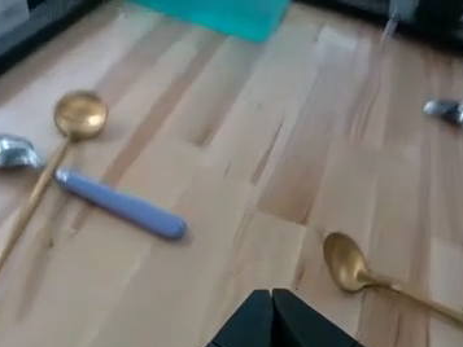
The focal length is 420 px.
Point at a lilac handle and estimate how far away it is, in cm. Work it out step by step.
Pixel: (131, 207)
Endpoints: (56, 172), (184, 233)
Apparent size = √((184 - 56)² + (233 - 172)²) = 142 px
Actual size ≈ 9.5 cm
Depth = focal length · actual size / apparent size = 420 · 9.5 / 142 = 28.1 cm
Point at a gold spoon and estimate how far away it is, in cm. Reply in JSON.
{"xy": [353, 276], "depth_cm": 25.9}
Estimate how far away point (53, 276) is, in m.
0.24
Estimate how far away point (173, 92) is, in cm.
37.1
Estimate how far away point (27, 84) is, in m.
0.34
